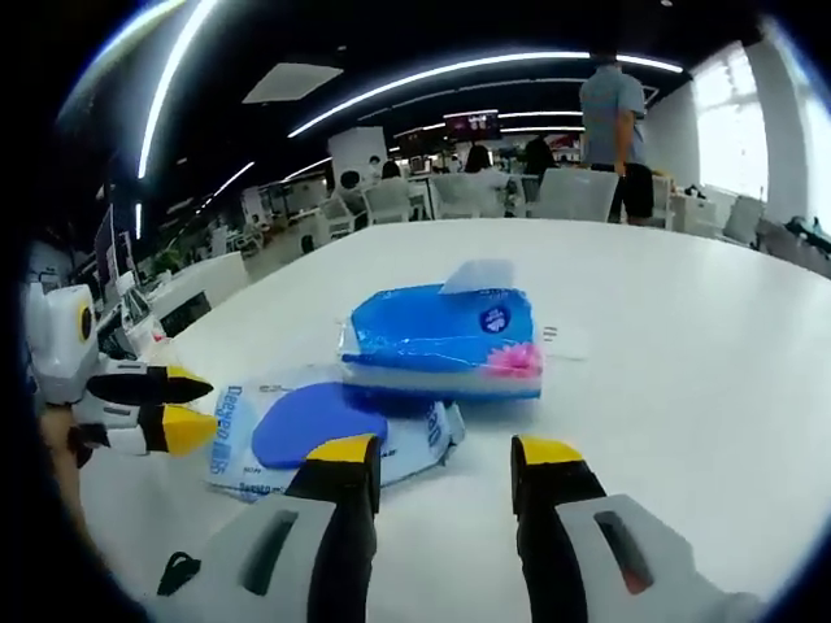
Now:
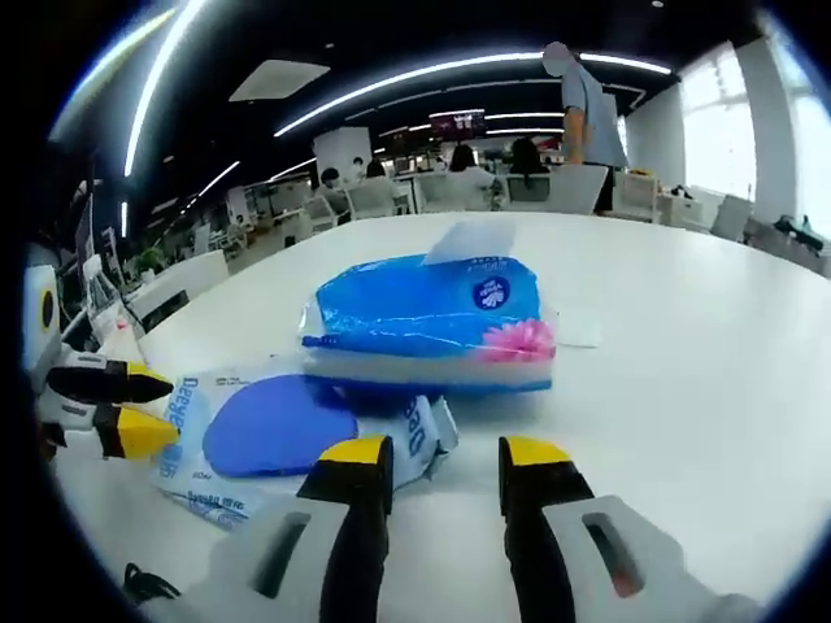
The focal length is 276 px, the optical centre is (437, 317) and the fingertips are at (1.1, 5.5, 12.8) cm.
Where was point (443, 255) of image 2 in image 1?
[456, 286]
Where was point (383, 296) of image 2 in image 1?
[407, 320]
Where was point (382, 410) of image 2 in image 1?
[406, 412]
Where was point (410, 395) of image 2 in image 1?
[430, 400]
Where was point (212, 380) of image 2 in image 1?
[255, 388]
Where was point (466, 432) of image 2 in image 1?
[473, 430]
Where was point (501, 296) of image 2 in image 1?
[503, 322]
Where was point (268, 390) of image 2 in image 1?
[308, 395]
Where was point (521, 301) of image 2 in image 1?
[518, 327]
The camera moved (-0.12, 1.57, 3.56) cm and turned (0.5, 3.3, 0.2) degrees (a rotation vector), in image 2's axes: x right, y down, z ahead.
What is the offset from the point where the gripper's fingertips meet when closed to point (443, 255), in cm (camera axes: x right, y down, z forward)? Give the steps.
Same point in image 1: (456, 286)
Lens distortion: small
With the camera's turn undone = (456, 286) rotated by (-0.5, -3.3, -0.2) degrees = (440, 288)
Shift in y = 288 - 255 = 33 px
Pixels from centre = 288 - 317 = -29 px
Depth = (focal length * move down - pixels from centre * move ahead) / shift = (276 * 1.57 - (-29) * 3.56) / 33 = (433.32 - (-103.24)) / 33 = 536.56 / 33 = 16.3 cm
Right of the camera = (x - centre x) * depth / focal length = (443 - 437) * 16.3 / 276 = 0.4 cm
Down from the camera = (y - centre y) * depth / focal length = (255 - 317) * 16.3 / 276 = -3.7 cm
From the fingertips = (right, down, depth) - fingertips = (0.4, -3.7, 16.3) - (1.1, 5.5, 12.8) = (-0.7, -9.2, 3.5) cm
Between the fingers? no
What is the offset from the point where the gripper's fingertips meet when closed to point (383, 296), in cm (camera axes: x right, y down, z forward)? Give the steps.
Same point in image 1: (407, 320)
Lens distortion: small
With the camera's turn undone = (407, 320) rotated by (-0.5, -3.3, -0.2) degrees = (391, 323)
Shift in y = 323 - 296 = 27 px
Pixels from centre = 323 - 317 = 6 px
Depth = (focal length * move down - pixels from centre * move ahead) / shift = (276 * 1.57 - 6 * 3.56) / 27 = (433.32 - 21.36) / 27 = 411.96 / 27 = 15.3 cm
Right of the camera = (x - centre x) * depth / focal length = (383 - 437) * 15.3 / 276 = -3.0 cm
Down from the camera = (y - centre y) * depth / focal length = (296 - 317) * 15.3 / 276 = -1.2 cm
From the fingertips = (right, down, depth) - fingertips = (-3.0, -1.2, 15.3) - (1.1, 5.5, 12.8) = (-4.1, -6.7, 2.5) cm
Between the fingers? no
